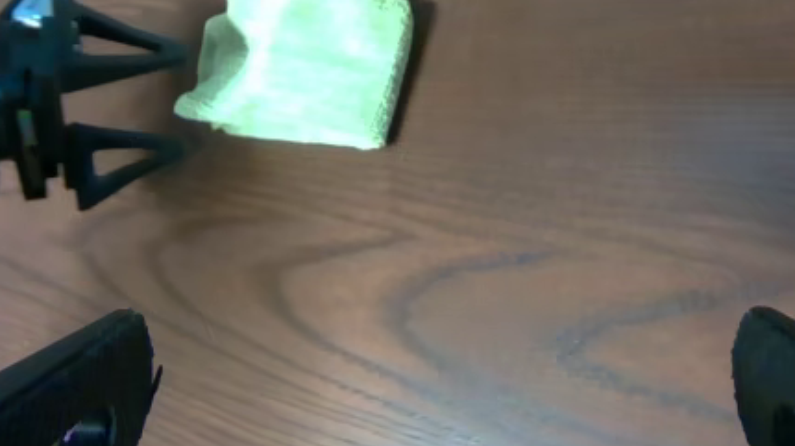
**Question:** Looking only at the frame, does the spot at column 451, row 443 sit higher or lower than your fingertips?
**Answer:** lower

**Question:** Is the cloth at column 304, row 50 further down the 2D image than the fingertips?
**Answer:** no

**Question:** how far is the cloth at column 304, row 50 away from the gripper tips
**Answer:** 33.7 centimetres

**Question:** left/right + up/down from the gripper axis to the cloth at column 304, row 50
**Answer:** 8.9 centimetres left and 4.4 centimetres down

